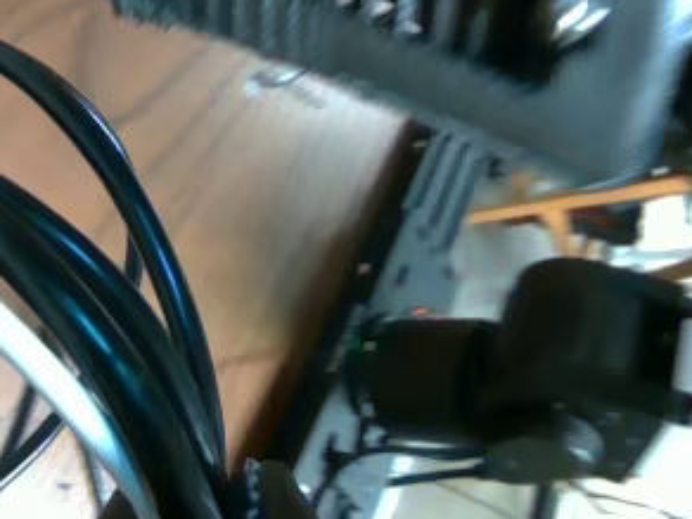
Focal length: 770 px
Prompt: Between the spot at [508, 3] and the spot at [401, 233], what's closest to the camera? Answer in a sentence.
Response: Of the spot at [508, 3] and the spot at [401, 233], the shallower in depth is the spot at [508, 3].

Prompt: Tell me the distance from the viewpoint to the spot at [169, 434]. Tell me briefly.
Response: The depth of the spot at [169, 434] is 3.1 in.

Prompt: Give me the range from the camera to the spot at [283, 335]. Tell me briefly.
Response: The depth of the spot at [283, 335] is 16.0 in.

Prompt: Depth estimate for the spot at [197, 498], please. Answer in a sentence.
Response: From where the picture was taken, the spot at [197, 498] is about 3.1 in away.

